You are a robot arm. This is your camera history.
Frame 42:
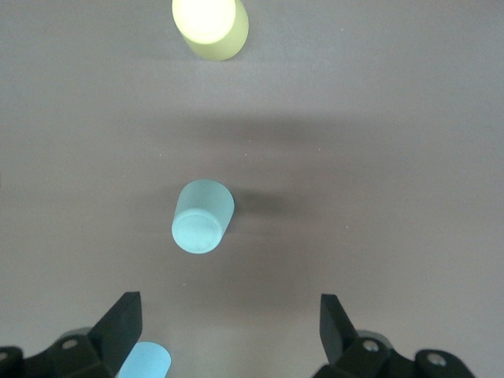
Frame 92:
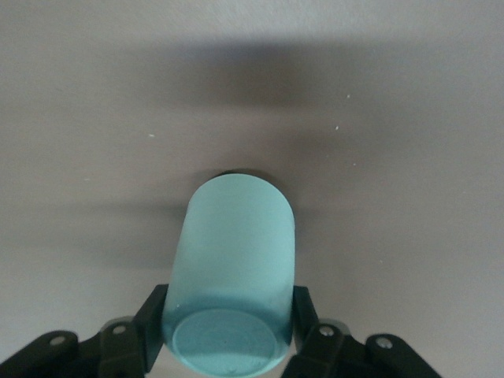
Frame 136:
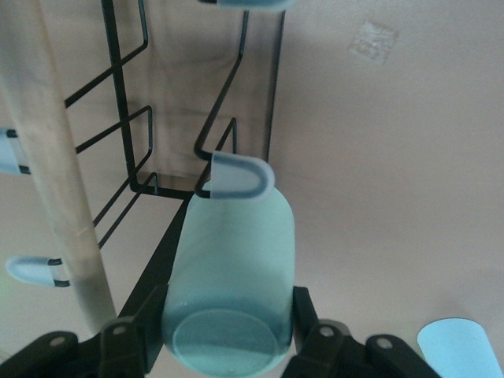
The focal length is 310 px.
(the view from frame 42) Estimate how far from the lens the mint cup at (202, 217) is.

0.333m

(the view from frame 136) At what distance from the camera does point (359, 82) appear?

0.234m

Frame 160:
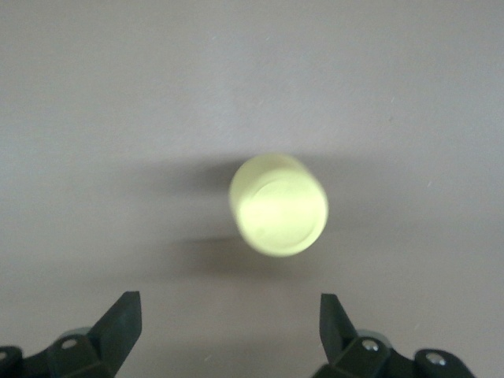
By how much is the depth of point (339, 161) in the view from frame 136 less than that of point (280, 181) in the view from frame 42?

0.135m

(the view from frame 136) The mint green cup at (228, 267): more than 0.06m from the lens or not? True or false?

true

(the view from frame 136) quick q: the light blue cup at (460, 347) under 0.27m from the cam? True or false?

false

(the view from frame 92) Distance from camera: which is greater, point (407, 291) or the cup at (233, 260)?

point (407, 291)

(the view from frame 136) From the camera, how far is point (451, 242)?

0.302m

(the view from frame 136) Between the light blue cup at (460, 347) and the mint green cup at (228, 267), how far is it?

0.350m

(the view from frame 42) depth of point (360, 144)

0.387m

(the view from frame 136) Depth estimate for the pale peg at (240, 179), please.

0.117m

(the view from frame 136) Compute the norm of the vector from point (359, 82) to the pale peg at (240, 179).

0.165m

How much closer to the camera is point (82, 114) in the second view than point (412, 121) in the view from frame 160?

0.086m

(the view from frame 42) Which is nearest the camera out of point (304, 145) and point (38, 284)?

point (304, 145)

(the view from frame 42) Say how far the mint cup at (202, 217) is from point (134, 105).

0.167m

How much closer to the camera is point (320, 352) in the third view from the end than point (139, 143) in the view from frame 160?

0.166m

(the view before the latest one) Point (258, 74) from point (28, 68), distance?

0.185m

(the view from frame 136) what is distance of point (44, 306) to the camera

0.445m

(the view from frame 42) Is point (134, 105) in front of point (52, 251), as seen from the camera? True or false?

true

